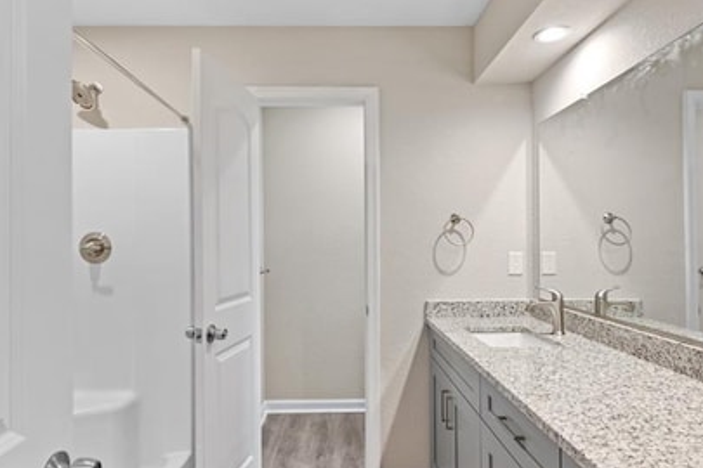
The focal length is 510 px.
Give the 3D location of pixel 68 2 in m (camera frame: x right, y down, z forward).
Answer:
(-0.42, -0.34, 0.76)

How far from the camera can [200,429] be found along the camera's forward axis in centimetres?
194

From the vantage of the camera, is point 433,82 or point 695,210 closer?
point 695,210

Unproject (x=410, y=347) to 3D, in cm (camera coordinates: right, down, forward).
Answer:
(31, 61, 269)

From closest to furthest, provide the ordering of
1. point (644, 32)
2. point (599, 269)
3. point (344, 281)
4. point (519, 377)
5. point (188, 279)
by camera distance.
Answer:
point (519, 377)
point (644, 32)
point (599, 269)
point (188, 279)
point (344, 281)

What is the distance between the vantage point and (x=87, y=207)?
8.23ft

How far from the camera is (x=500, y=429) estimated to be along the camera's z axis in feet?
5.00

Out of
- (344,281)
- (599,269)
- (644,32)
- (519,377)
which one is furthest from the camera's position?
(344,281)

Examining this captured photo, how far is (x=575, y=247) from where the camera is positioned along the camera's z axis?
2.37m

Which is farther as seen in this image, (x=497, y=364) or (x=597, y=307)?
(x=597, y=307)

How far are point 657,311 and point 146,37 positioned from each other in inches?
105

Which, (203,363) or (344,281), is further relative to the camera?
(344,281)

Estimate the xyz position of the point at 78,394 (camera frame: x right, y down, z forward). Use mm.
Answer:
(-1358, 801, 2476)

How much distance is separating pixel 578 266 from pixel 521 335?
412 mm

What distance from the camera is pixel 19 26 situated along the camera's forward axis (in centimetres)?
63

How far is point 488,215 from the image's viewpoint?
2751 millimetres

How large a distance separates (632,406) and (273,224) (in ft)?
9.85

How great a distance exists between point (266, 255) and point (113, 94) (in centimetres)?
163

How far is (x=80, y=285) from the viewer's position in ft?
8.24

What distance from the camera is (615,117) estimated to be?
2.06 meters

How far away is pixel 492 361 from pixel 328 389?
2399 millimetres

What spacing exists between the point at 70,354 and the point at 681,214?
175cm

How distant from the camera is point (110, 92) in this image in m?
2.65
